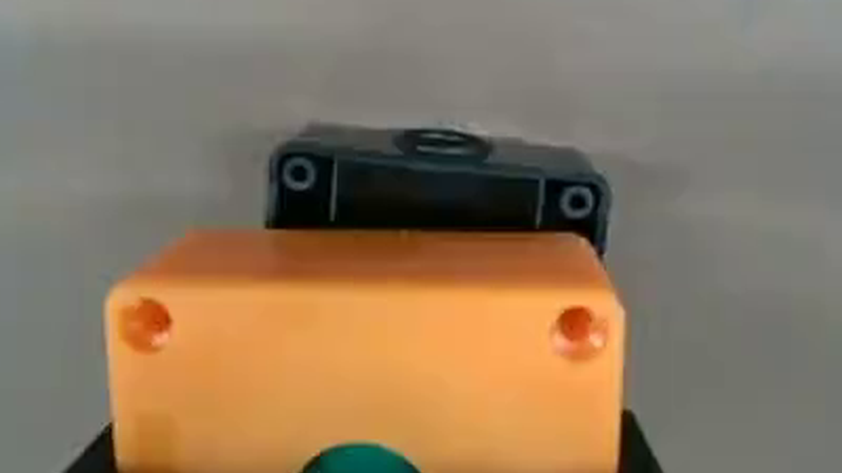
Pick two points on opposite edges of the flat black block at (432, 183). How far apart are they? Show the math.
True span: about 6.9 cm
Edge pixels: (268, 170), (610, 199)
Span in pixels = sqrt((610 - 268)^2 + (199 - 170)^2) = 343 px
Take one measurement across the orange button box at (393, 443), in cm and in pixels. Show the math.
True span: about 7.4 cm
Edge pixels: (114, 443), (617, 443)
Span in pixels = 617 - 114 = 503 px
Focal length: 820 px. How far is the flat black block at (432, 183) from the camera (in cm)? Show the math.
Depth = focal length * true span / span in pixels = 820 * 6.9 / 343 = 16.5 cm
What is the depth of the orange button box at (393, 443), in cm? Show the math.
Depth = focal length * true span / span in pixels = 820 * 7.4 / 503 = 12.1 cm
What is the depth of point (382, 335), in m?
0.12
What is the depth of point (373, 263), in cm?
13.0
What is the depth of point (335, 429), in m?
0.12
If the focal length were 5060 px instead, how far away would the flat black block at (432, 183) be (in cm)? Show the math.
Depth = focal length * true span / span in pixels = 5060 * 6.9 / 343 = 101.8 cm
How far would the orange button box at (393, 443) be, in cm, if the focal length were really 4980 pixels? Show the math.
Depth = focal length * true span / span in pixels = 4980 * 7.4 / 503 = 73.3 cm
